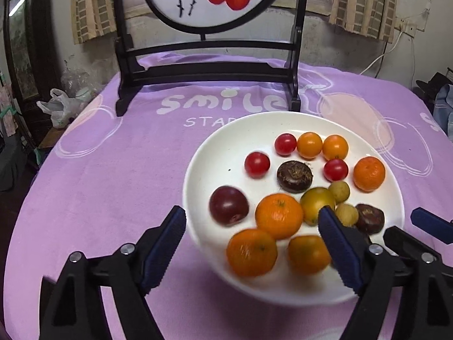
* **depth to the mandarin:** 21.2 cm
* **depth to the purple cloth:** 22.6 cm
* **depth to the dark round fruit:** 21.9 cm
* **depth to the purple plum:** 17.6 cm
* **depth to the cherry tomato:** 25.3 cm
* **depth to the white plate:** 22.2 cm
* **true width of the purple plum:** 3.7 cm
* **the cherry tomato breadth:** 3.1 cm
